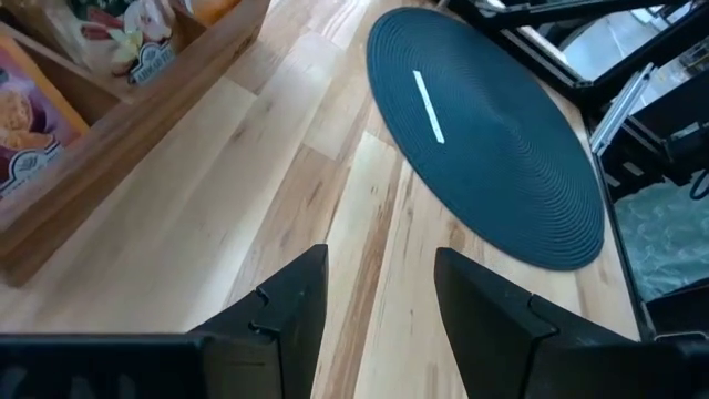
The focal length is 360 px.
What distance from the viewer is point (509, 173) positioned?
408 millimetres

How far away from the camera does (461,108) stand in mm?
427

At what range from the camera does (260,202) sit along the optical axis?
0.784 ft

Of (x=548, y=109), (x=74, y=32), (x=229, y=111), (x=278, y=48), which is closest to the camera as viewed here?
(x=74, y=32)

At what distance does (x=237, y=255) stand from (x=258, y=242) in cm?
1.6

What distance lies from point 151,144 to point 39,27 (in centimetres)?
7.2

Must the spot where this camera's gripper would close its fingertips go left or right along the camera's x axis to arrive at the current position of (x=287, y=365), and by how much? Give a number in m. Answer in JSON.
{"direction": "left", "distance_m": 0.021}

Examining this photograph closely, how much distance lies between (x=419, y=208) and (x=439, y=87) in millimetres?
189

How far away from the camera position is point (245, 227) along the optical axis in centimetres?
22.5

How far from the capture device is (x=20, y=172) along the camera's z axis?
0.15 meters

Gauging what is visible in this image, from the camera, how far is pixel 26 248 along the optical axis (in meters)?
0.15

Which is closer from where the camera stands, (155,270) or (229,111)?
(155,270)

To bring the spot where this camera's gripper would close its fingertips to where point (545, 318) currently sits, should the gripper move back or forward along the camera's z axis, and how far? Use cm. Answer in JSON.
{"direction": "back", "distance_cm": 4.6}

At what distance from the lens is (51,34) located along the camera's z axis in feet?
0.53

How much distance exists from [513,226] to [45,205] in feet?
1.18

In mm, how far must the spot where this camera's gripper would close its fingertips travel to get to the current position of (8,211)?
142

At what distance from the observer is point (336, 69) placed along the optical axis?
35.1cm

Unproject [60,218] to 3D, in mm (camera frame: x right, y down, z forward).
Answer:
(-134, 7, 161)

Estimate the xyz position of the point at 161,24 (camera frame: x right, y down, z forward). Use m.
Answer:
(-0.112, -0.102, 0.203)

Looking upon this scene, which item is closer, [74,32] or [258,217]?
[74,32]

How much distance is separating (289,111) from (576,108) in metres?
0.57

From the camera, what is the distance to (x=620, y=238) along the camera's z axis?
0.48m

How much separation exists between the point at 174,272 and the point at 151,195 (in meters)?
0.05

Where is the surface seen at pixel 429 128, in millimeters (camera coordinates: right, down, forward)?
(75, -79, 375)

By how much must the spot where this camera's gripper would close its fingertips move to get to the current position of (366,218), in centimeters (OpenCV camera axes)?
(-0.3, -0.7, 16.7)

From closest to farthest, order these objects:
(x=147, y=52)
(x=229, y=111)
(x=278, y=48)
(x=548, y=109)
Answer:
(x=147, y=52) < (x=229, y=111) < (x=278, y=48) < (x=548, y=109)

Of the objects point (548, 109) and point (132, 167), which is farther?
point (548, 109)
